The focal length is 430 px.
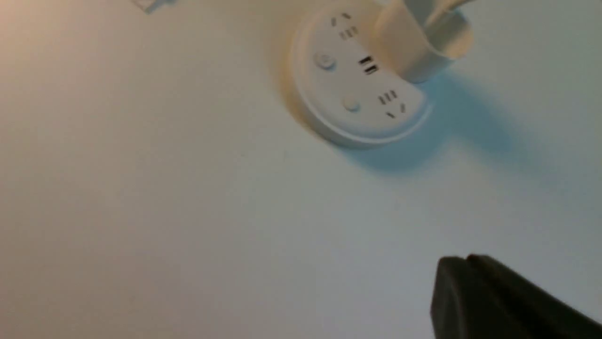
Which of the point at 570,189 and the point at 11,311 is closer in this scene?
the point at 11,311

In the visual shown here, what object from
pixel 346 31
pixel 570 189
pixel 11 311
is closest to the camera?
pixel 11 311

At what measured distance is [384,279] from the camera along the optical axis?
0.376 metres

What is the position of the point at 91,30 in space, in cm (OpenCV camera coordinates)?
(-17.6, -11.9, 34.6)

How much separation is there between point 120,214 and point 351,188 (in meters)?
0.191

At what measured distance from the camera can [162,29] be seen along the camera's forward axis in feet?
1.181

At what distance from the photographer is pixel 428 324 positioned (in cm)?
37.9

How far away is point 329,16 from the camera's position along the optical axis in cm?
36.9

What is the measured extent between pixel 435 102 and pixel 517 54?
0.370ft

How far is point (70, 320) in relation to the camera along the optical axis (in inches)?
12.47

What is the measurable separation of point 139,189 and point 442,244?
10.54 inches

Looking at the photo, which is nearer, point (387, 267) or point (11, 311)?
point (11, 311)

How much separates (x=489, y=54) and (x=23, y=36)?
1.377 ft

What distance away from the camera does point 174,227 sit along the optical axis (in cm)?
34.1

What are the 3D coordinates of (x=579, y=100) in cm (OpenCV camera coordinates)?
(28.5, -8.1, 45.4)

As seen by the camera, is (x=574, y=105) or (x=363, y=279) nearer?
(x=363, y=279)

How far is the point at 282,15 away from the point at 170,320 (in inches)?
10.91

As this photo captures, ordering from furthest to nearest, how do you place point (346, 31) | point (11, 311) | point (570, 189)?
point (570, 189), point (346, 31), point (11, 311)

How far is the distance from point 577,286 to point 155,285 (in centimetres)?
39.3

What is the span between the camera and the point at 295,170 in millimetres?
370

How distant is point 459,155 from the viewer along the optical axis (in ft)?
1.346

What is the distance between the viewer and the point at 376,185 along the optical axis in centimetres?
38.6

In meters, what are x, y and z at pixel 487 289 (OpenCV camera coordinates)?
(0.038, 0.024, 0.092)
